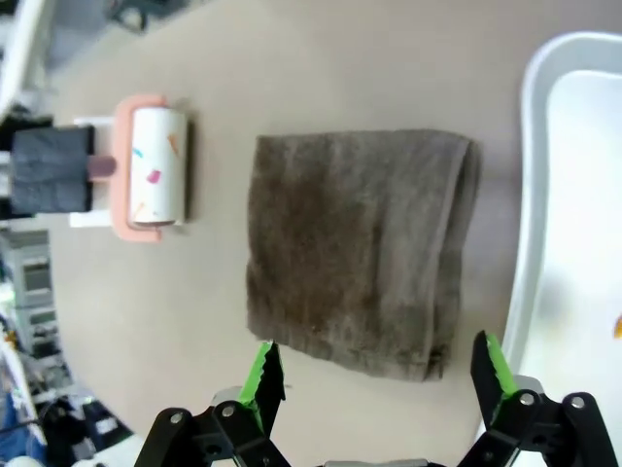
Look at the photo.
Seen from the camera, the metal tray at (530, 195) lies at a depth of 15.5 cm.
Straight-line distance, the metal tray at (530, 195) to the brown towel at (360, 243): 10.7 cm.
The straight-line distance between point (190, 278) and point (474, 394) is 26.8 cm.
